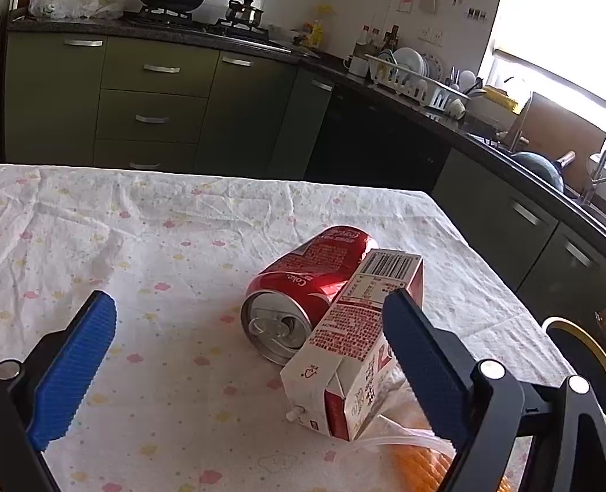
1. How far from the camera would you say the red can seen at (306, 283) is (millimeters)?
That's 209 mm.
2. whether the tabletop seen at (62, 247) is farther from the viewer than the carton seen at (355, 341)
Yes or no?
Yes.
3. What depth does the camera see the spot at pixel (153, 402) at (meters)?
0.172 m or so.
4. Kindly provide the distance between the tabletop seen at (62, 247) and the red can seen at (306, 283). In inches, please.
Estimated: 7.3 in.
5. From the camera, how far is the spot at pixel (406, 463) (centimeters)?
The spot at pixel (406, 463) sits about 18.5 cm away.
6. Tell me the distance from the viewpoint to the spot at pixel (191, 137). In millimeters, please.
1447 mm, roughly.
